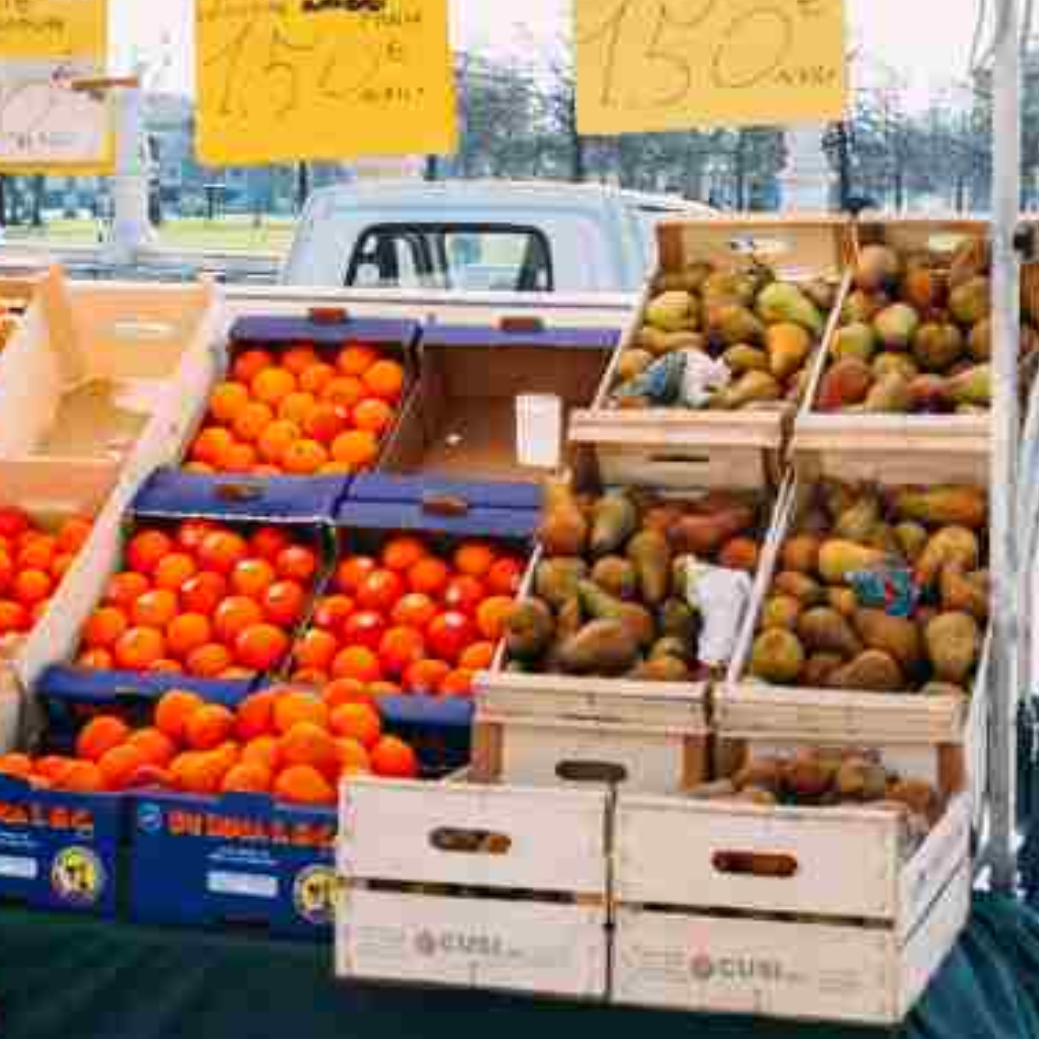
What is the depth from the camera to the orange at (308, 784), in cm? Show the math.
Edge pixels: (274, 782), (335, 788)
Physical span parallel to the image plane ≈ 10.3 cm
Span in pixels = √((335 − 274)² + (788 − 782)²) = 61 px
Focal length ≈ 2120 px
Depth = focal length × physical span / span in pixels = 2120 × 10.3 / 61 = 358.0 cm
